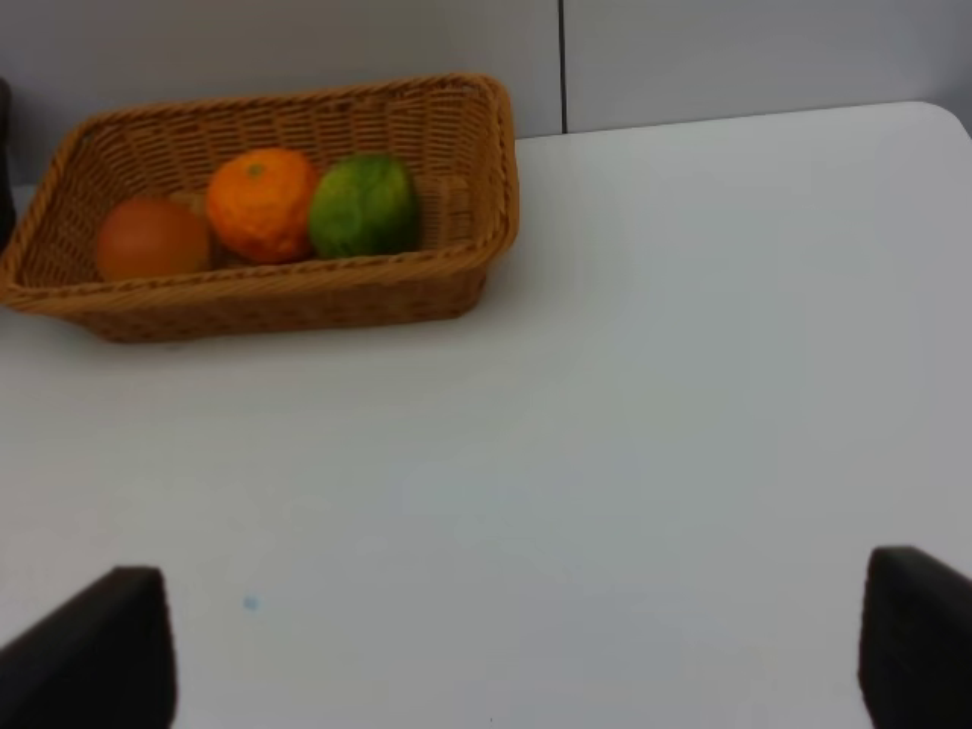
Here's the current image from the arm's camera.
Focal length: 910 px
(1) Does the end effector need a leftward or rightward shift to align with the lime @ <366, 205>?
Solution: left
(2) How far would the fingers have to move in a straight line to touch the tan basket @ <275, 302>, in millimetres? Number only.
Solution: 416
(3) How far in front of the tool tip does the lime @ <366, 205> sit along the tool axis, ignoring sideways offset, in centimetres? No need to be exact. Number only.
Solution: 42
